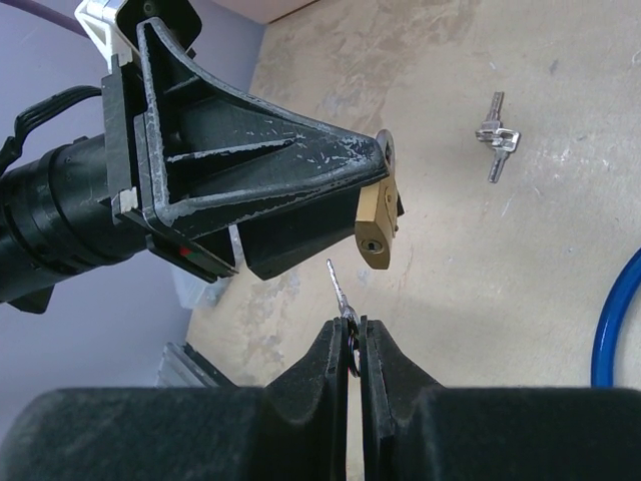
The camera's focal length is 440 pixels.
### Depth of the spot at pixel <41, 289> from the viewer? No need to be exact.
Somewhere near 23 centimetres.

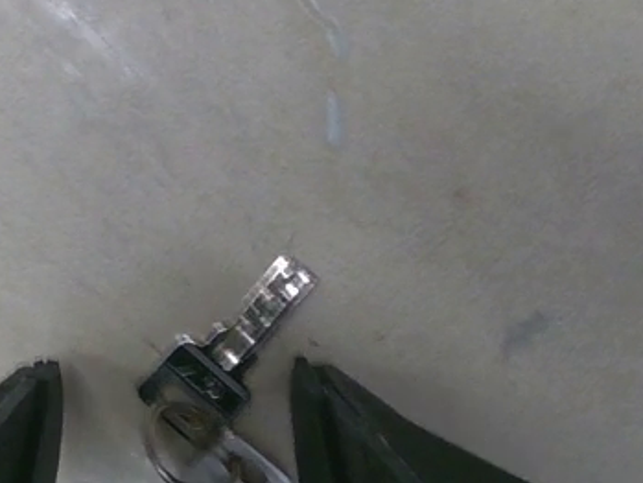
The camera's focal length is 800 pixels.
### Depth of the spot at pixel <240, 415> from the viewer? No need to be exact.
Somewhere near 16 centimetres.

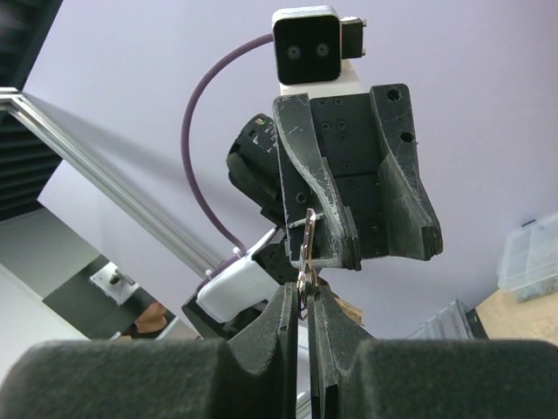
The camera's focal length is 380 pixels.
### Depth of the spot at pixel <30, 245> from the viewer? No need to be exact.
Somewhere near 347 centimetres.

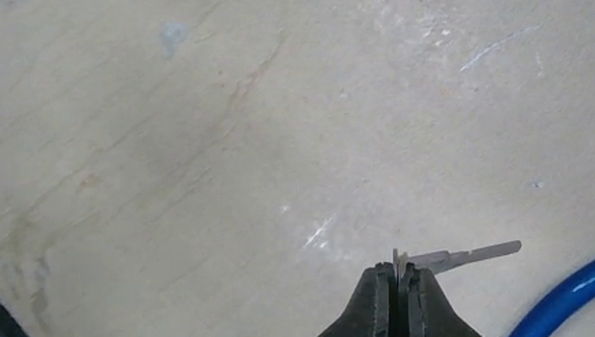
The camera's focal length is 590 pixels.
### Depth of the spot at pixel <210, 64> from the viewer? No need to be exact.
Somewhere near 30 centimetres.

